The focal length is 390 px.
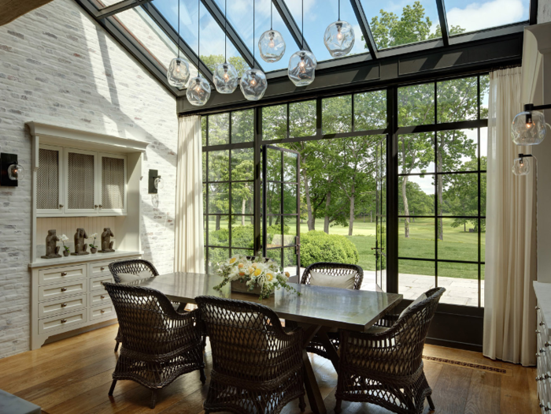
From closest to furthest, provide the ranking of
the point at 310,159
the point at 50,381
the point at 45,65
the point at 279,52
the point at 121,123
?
1. the point at 279,52
2. the point at 50,381
3. the point at 45,65
4. the point at 121,123
5. the point at 310,159

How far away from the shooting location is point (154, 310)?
2.78 meters

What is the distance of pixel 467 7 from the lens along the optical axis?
370 centimetres

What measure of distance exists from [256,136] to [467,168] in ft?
8.64

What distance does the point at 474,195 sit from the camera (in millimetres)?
4094

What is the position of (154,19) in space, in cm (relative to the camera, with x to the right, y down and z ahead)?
(-154, -239, 500)

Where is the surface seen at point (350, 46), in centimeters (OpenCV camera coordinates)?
(44, -94, 232)

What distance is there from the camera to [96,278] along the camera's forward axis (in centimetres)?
457

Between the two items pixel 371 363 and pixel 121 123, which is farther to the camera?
pixel 121 123

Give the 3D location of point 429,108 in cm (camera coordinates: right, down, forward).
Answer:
(163, -104, 416)

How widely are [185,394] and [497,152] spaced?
3461mm

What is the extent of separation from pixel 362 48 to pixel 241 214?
260cm

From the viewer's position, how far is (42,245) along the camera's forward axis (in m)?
4.46

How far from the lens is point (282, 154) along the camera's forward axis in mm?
5211

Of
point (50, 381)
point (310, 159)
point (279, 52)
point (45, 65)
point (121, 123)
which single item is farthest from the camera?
point (310, 159)

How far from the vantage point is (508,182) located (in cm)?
365

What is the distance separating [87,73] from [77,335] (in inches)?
120

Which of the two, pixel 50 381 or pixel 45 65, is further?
pixel 45 65

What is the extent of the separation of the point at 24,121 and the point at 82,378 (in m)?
2.60

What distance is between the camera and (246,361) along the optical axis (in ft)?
8.02

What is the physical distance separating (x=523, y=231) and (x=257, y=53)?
11.9ft

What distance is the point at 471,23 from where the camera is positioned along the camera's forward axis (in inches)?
150
